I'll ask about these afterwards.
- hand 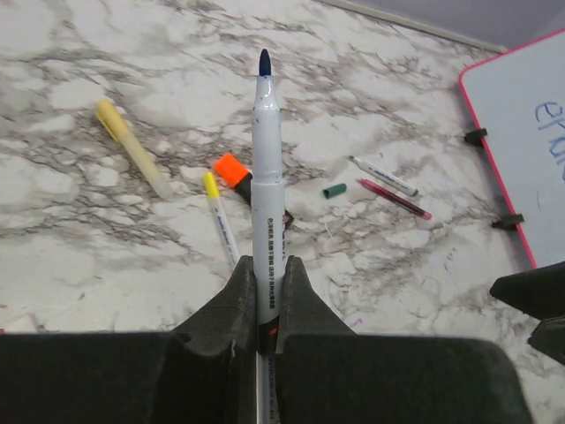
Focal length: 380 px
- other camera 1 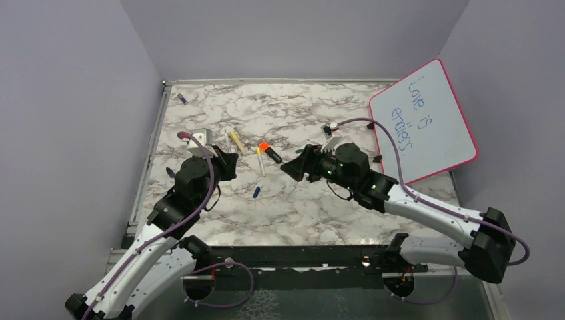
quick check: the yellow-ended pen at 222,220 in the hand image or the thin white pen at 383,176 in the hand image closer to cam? yellow-ended pen
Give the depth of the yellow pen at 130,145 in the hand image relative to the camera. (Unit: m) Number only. 0.381
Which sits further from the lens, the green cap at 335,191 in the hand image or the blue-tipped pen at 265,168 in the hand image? green cap
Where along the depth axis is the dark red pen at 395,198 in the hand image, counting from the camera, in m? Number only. 0.509
